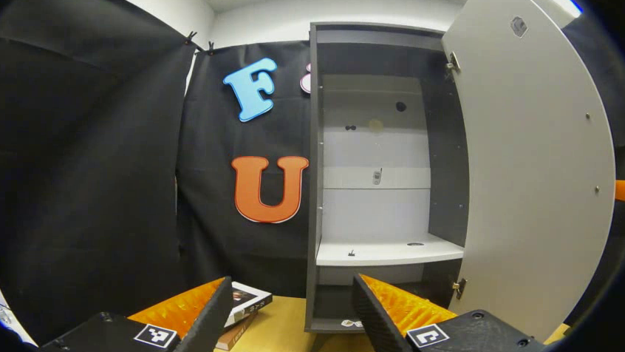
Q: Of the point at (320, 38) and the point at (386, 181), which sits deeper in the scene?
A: It's the point at (386, 181).
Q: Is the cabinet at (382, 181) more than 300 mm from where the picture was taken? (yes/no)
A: Yes
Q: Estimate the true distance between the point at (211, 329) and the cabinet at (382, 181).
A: Around 640 mm, point to point.
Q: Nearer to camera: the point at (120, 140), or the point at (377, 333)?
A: The closer one is the point at (377, 333).
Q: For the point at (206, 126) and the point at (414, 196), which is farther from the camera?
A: My answer is the point at (206, 126).
